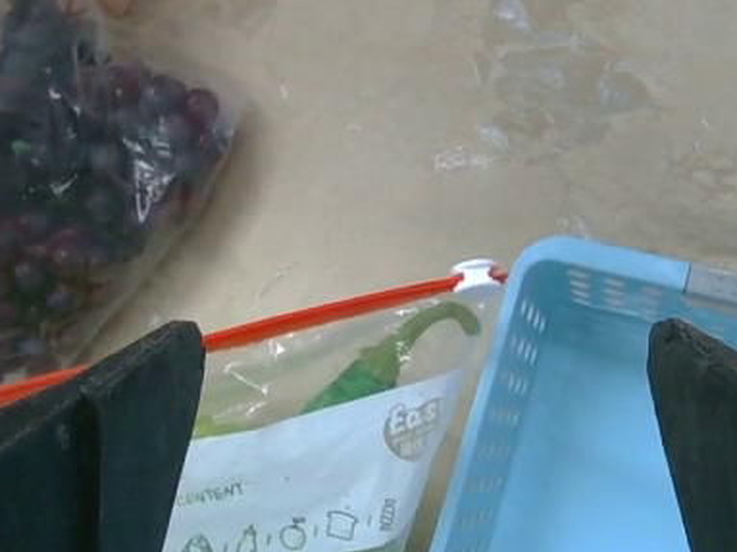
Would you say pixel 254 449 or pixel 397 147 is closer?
pixel 254 449

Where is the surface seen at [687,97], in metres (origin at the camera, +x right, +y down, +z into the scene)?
(0.162, -0.091, 0.369)

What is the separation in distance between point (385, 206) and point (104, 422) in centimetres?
30.9

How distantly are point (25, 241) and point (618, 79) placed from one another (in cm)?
30.7

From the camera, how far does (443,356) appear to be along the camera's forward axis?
25.7 cm

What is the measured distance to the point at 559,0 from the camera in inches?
15.85

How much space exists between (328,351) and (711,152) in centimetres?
22.8

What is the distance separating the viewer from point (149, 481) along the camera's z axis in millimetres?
127

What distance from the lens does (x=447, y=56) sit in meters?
0.417

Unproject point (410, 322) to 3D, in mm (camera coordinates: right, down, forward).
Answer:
(15, 16, 257)

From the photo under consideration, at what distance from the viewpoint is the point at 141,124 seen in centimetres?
40.0

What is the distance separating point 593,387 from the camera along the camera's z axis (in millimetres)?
353

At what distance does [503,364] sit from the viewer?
0.296m

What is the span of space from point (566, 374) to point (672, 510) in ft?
0.251

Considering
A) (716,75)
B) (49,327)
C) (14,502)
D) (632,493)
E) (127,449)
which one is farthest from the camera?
(49,327)

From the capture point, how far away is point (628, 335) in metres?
0.350

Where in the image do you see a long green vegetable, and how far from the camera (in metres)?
(401, 351), 0.256 metres

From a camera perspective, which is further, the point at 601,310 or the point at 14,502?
the point at 601,310
